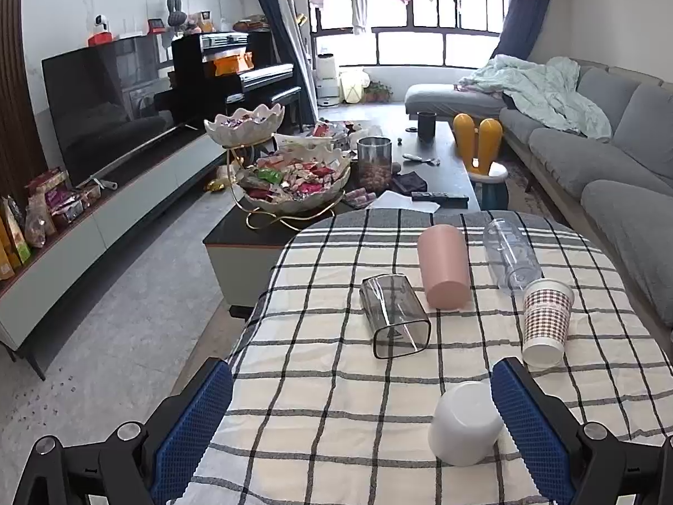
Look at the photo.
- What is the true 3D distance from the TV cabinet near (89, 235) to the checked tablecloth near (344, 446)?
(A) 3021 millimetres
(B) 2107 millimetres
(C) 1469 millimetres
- C
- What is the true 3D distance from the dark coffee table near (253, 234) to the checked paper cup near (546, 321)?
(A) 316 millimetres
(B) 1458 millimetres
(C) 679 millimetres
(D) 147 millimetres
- C
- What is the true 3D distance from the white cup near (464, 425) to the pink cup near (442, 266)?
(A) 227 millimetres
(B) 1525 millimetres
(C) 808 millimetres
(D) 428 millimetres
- A
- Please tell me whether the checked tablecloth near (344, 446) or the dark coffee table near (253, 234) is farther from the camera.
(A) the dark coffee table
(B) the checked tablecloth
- A
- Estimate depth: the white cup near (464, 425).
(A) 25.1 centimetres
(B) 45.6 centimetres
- A
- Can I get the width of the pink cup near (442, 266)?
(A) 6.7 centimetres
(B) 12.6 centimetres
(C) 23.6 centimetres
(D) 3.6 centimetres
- A
